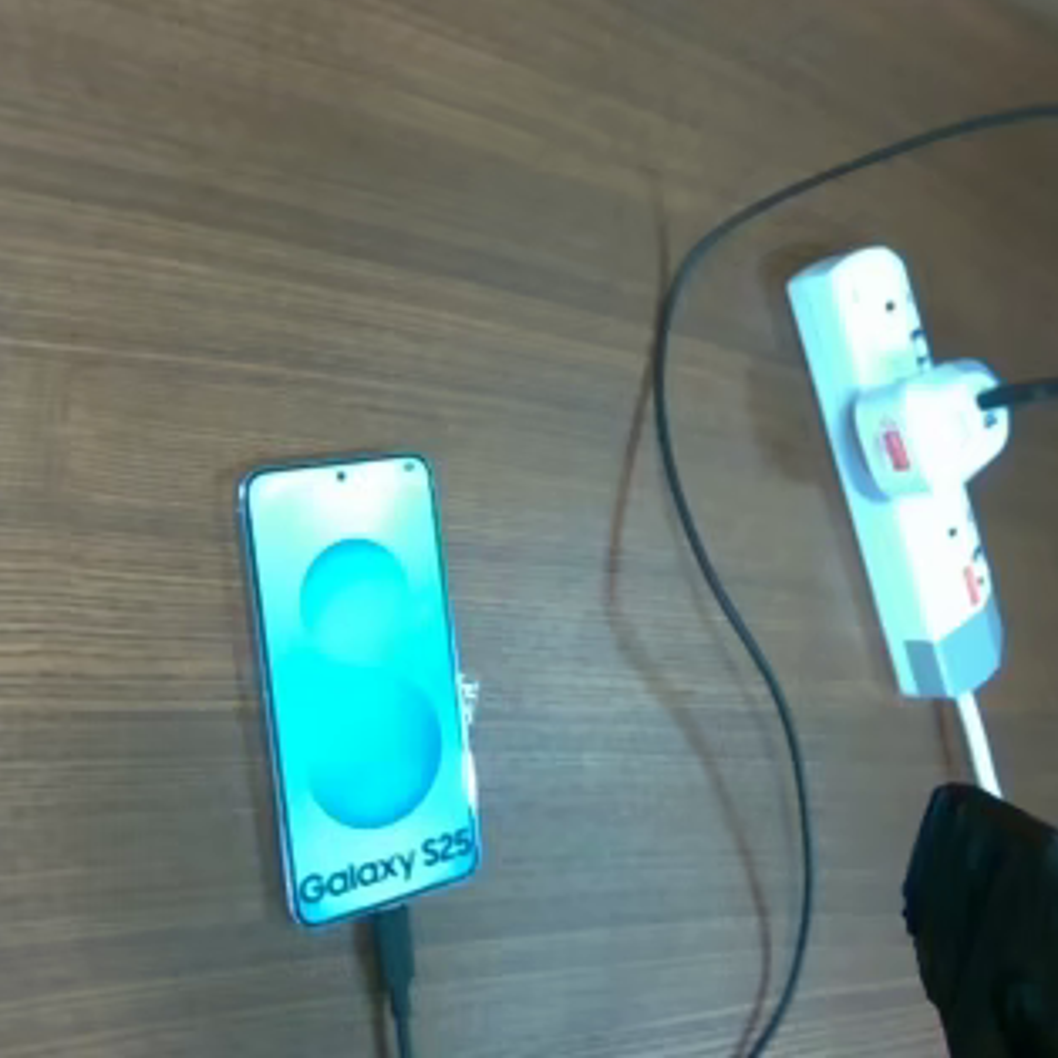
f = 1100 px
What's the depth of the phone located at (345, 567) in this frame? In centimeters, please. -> 36.1 centimeters
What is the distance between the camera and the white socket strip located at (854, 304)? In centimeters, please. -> 48.2 centimeters
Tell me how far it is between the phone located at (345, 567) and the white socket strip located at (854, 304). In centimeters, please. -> 27.1 centimeters
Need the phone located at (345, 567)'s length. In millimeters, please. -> 147 millimeters
